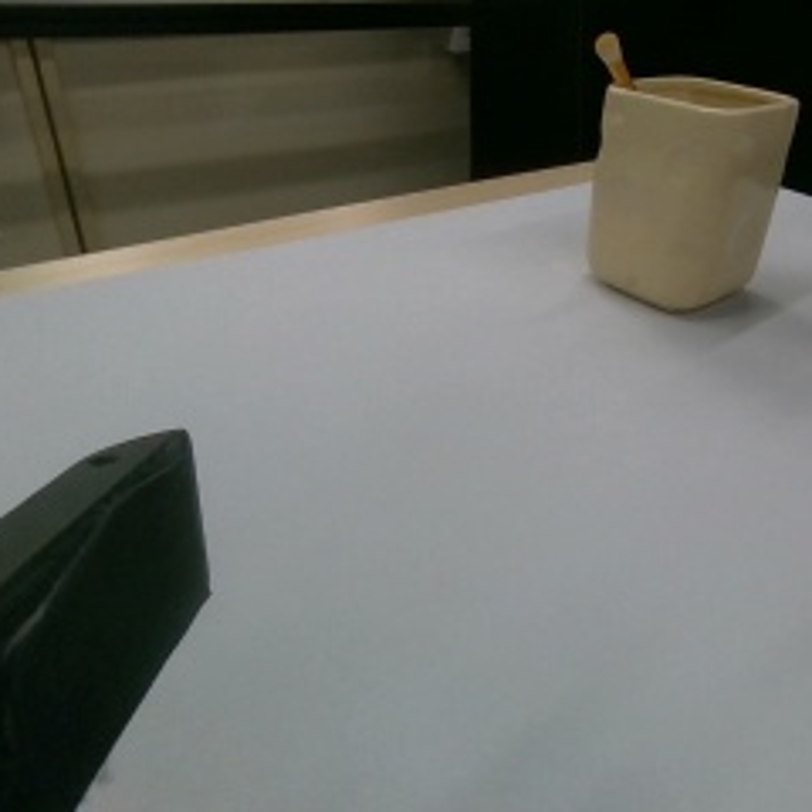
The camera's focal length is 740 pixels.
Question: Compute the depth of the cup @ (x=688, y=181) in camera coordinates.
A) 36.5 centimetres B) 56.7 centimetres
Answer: A) 36.5 centimetres

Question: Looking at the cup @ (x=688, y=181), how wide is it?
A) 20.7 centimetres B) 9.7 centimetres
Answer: B) 9.7 centimetres

